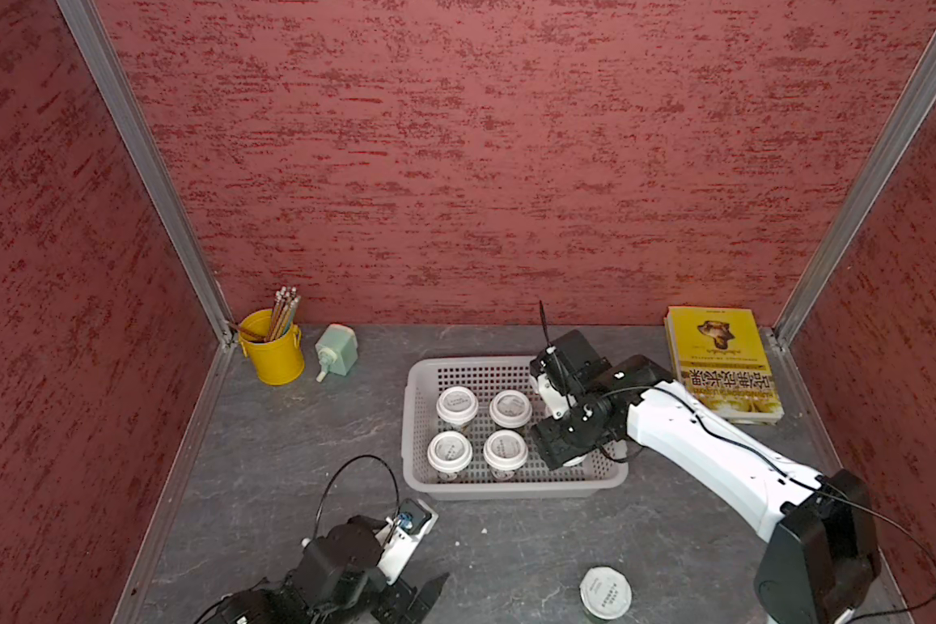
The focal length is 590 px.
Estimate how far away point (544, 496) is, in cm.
98.2
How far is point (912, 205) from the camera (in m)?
0.917
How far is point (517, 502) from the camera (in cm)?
97.7
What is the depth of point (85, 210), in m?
0.832
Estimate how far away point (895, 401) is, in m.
0.943
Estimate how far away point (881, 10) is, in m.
0.808
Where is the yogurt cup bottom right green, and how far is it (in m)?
(605, 592), 0.823 m
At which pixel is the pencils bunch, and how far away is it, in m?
(285, 304), 1.042 m
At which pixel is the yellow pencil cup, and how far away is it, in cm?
(278, 361), 110.5 cm
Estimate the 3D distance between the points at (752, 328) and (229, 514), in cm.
105.0
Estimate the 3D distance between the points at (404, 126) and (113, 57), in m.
0.421
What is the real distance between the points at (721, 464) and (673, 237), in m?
0.679
